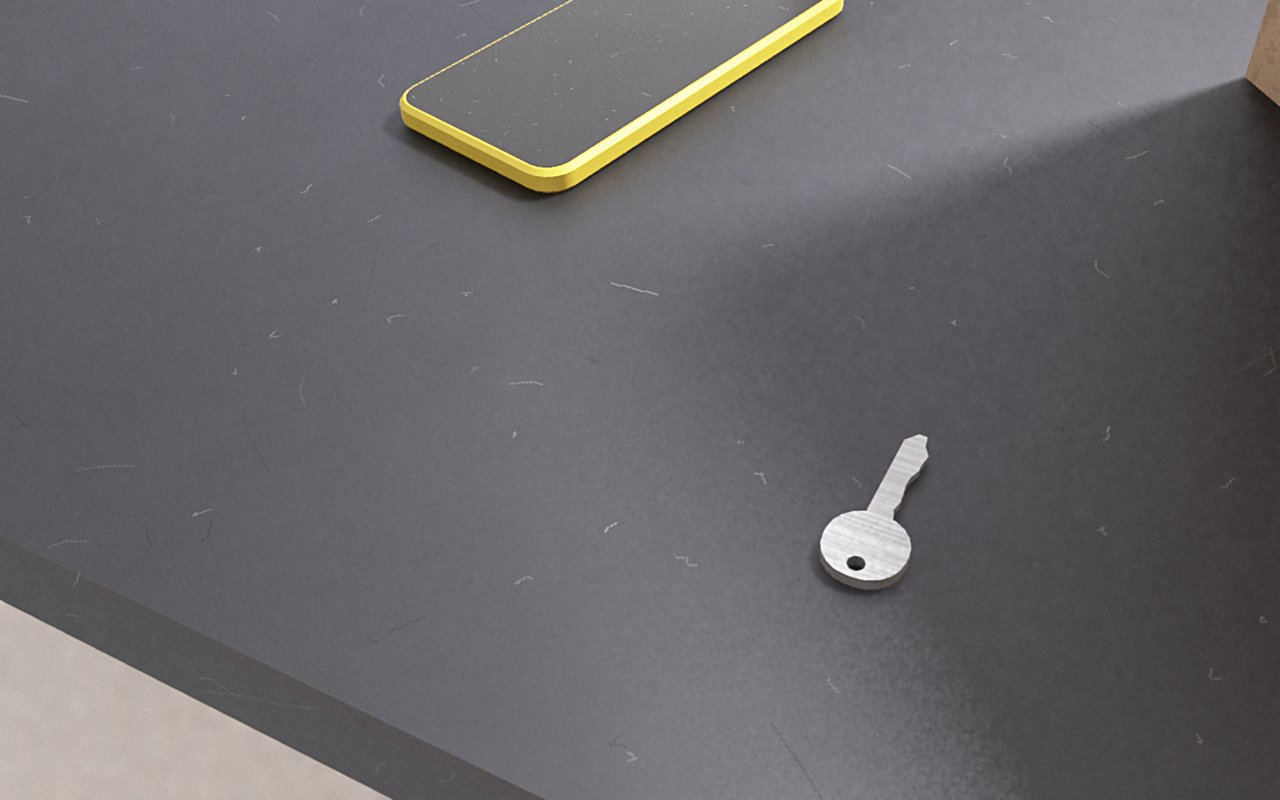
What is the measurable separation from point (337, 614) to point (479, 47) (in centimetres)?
23.3

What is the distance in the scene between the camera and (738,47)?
411 mm

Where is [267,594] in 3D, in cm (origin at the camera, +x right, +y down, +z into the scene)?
(-7.8, 4.1, 27.2)

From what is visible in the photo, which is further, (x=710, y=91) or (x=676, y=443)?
(x=710, y=91)

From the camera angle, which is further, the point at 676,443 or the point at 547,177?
the point at 547,177

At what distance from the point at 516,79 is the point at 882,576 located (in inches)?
8.33

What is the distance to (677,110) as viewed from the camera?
39.4 cm

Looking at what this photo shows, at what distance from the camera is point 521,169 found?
370 mm

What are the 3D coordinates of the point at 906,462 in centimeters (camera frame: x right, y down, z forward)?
(5.9, 1.4, 28.8)

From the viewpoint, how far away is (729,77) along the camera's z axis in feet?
1.334

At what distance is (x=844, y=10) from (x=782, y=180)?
0.339ft

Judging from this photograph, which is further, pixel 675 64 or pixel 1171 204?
pixel 675 64

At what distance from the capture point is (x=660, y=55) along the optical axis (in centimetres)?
41.0

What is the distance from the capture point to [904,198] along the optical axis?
14.31 inches

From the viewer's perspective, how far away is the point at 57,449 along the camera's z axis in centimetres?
30.6

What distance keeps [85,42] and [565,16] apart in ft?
0.548

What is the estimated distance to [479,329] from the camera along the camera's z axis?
330mm

